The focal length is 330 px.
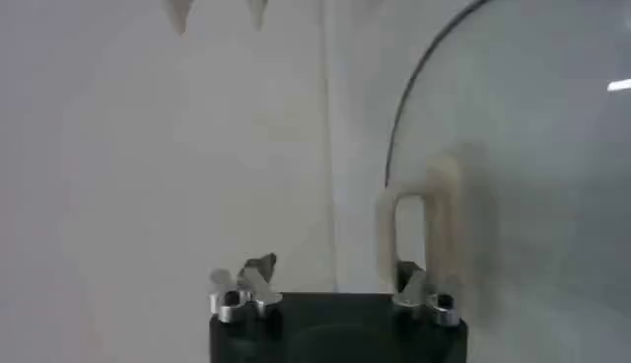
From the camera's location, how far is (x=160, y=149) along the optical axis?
537mm

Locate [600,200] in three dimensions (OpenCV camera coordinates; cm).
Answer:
(12.2, 0.8, 13.7)

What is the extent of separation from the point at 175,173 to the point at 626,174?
0.548 metres

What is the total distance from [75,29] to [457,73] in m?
0.567

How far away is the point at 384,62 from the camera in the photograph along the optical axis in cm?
33.4

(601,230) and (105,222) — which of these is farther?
(105,222)

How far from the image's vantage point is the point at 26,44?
19.26 inches

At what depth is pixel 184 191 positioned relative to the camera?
551mm

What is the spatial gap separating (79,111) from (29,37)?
0.405 feet

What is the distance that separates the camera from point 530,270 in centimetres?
17.5

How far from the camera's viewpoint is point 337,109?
51.8cm

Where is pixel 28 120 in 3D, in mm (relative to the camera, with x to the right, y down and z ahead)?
(-441, -94, 500)

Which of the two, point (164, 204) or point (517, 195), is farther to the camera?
point (164, 204)

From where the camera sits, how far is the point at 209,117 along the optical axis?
0.546m

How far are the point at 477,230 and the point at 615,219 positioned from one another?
0.268 feet

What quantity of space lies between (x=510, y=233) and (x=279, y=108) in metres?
0.446

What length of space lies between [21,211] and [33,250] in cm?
6.4

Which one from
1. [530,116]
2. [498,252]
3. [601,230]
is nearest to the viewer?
[601,230]

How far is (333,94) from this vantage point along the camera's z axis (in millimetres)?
530

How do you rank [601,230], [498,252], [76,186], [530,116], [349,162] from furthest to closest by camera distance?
[76,186]
[349,162]
[498,252]
[530,116]
[601,230]

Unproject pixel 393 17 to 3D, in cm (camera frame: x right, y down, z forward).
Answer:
(7.5, -15.3, 30.2)

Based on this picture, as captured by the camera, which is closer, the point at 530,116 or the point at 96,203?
the point at 530,116

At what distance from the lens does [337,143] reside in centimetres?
53.4
